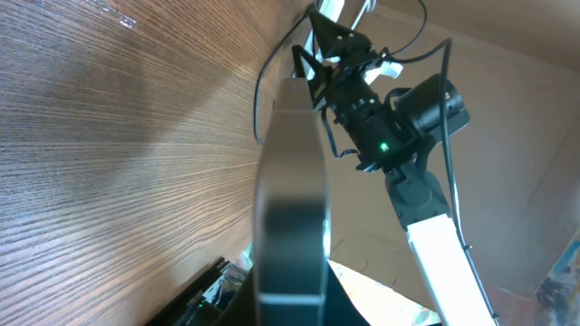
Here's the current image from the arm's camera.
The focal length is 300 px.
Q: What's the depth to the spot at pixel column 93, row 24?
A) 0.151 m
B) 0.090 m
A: A) 0.151 m
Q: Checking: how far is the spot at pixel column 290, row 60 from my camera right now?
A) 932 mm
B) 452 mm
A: B) 452 mm
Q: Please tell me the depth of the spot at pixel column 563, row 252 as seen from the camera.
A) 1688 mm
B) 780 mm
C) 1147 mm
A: B) 780 mm
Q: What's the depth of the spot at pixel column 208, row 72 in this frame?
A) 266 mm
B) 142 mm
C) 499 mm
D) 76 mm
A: A) 266 mm
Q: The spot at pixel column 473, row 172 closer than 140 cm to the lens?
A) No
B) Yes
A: B) Yes
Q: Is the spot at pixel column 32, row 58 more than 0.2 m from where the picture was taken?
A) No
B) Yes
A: A) No
